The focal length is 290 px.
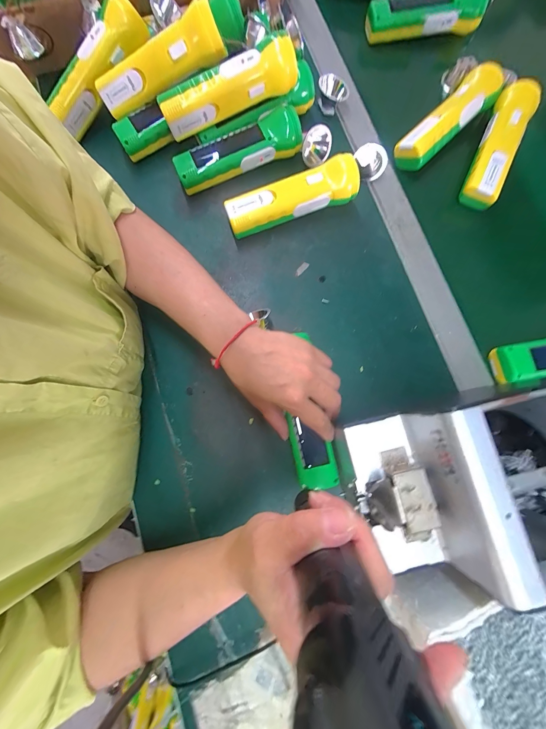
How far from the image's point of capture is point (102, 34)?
34.0 centimetres

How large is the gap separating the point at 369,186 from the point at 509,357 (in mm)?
278

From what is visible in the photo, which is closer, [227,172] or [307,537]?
[307,537]

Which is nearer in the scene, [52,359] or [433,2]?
[52,359]

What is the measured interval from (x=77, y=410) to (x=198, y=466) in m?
0.139

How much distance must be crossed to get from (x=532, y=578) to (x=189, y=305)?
0.309 meters

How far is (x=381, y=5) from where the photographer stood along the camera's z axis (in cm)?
41.4

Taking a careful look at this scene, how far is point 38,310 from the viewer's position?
204 mm

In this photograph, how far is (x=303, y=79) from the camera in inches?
14.62

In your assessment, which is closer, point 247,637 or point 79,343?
point 79,343

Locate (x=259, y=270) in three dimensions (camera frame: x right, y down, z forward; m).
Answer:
(-0.017, -0.121, 0.367)

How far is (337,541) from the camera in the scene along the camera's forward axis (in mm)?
142

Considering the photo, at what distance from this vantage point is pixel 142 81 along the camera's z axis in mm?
344

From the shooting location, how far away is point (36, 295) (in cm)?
20.0

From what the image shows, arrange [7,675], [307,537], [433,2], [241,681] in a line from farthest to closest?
[433,2]
[241,681]
[7,675]
[307,537]

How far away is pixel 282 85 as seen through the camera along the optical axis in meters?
0.333

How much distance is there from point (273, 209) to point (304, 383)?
0.225 meters

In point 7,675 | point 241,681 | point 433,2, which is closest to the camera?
point 7,675

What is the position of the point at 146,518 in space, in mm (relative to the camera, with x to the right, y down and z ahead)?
(-136, 166, 307)

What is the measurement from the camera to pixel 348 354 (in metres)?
0.348

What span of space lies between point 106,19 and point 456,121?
0.443 meters

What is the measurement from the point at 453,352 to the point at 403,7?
513 mm

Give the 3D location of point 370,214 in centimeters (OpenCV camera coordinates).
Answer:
(12.8, -19.7, 37.4)
